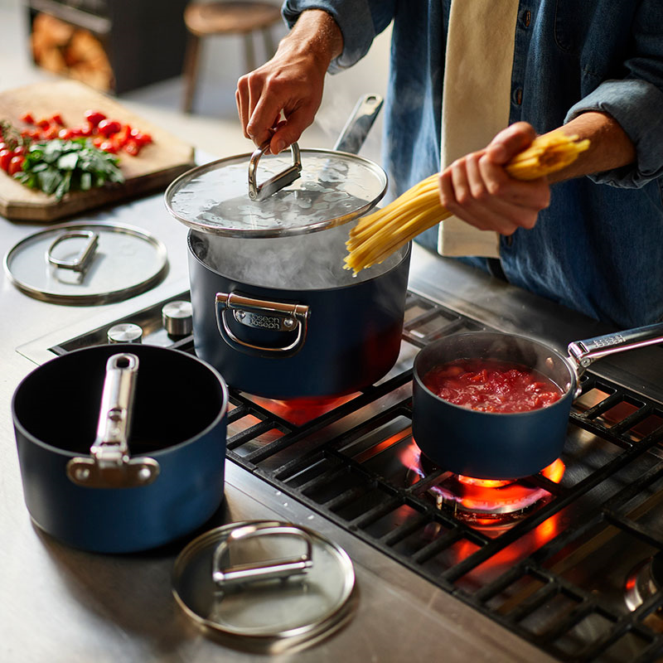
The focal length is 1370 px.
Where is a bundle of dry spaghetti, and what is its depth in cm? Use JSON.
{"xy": [430, 209], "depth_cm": 120.6}
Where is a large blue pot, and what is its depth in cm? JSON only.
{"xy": [294, 313], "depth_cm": 122.4}
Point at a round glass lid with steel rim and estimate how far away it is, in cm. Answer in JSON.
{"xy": [283, 208], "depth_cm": 132.5}
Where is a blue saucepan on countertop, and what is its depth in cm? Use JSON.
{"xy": [121, 445], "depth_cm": 106.9}
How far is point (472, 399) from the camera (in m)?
1.235
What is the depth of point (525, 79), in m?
1.475
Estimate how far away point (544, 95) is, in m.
1.455
